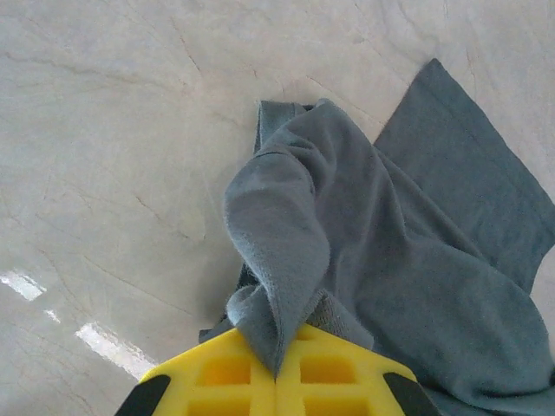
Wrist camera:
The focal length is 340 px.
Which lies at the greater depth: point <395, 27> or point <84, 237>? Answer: point <395, 27>
